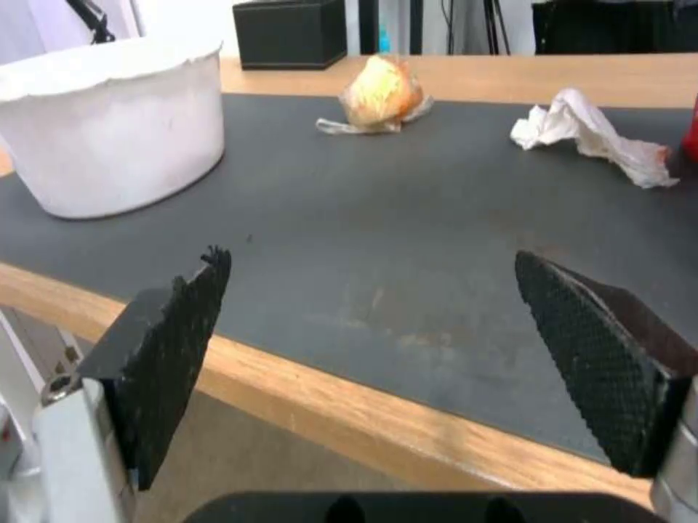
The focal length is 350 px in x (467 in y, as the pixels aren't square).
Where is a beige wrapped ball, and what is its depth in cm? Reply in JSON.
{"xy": [382, 91], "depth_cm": 40.3}
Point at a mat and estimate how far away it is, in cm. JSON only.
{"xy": [363, 205], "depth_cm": 30.9}
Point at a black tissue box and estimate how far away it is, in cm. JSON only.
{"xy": [291, 33], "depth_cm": 68.7}
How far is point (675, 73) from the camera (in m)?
0.50
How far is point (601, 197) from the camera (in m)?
0.28
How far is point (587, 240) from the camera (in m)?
0.25
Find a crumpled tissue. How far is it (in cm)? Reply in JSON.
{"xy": [596, 134], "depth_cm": 31.3}
